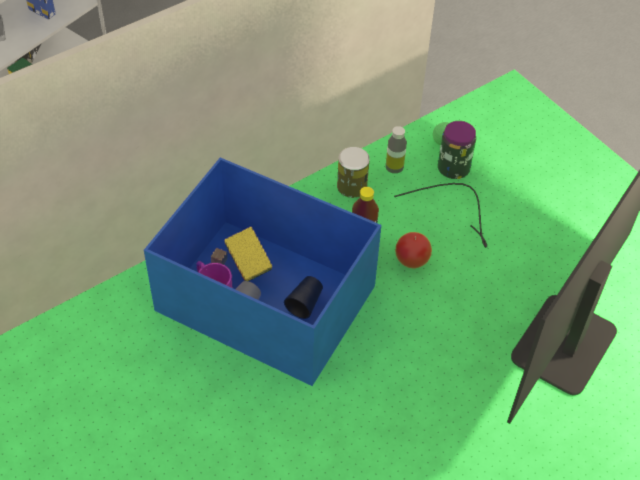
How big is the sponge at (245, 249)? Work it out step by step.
Actual span ≈ 10.9 cm
Edge pixels: (237, 233), (259, 275)
Apparent span = √((259 − 237)² + (275 − 233)²) = 47 px
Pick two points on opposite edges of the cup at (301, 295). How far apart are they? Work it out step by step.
Actual span ≈ 5.8 cm
Edge pixels: (293, 291), (316, 302)
Apparent span = √((316 − 293)² + (302 − 291)²) = 25 px
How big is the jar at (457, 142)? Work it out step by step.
Actual span ≈ 14.5 cm
Edge pixels: (451, 178), (462, 121)
Apparent span = √((462 − 451)² + (178 − 121)²) = 58 px
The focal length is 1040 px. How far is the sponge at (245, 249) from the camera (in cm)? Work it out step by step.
Depth = focal length × actual span / apparent span = 1040 × 10.9 / 47 = 241.2 cm
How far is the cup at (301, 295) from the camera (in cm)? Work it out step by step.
Depth = focal length × actual span / apparent span = 1040 × 5.8 / 25 = 241.3 cm
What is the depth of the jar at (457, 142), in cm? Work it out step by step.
Depth = focal length × actual span / apparent span = 1040 × 14.5 / 58 = 260.0 cm
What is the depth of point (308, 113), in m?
3.01
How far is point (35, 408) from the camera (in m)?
2.15
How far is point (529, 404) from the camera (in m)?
2.18
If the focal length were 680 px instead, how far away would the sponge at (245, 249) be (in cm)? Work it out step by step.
Depth = focal length × actual span / apparent span = 680 × 10.9 / 47 = 157.7 cm
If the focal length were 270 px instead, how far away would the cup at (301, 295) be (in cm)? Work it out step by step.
Depth = focal length × actual span / apparent span = 270 × 5.8 / 25 = 62.6 cm
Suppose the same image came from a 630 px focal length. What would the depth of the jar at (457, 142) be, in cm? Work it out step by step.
Depth = focal length × actual span / apparent span = 630 × 14.5 / 58 = 157.5 cm
